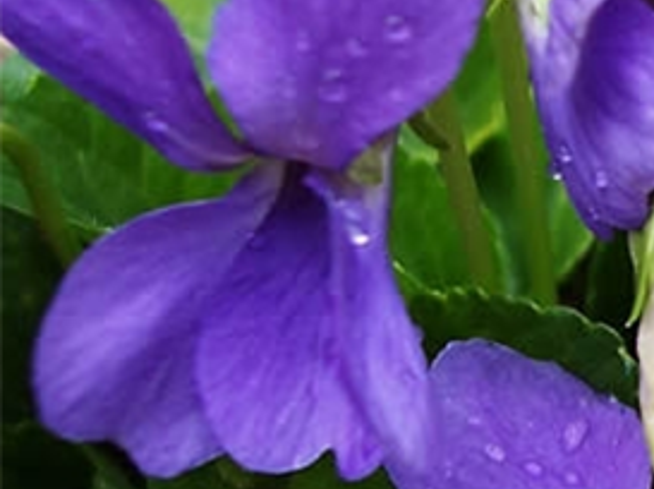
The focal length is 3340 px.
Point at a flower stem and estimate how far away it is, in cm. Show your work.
Location: (523, 154)
Opposite edges: (504, 1), (545, 303)
Size in pixels = sqrt((545 - 504)**2 + (303 - 1)**2) = 305 px
True size ~ 1.3 cm
Distance = focal length * true size / size in pixels = 3340 * 1.3 / 305 = 14.2 cm
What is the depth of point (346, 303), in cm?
11.7
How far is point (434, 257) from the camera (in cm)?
15.0
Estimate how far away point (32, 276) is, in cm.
14.2
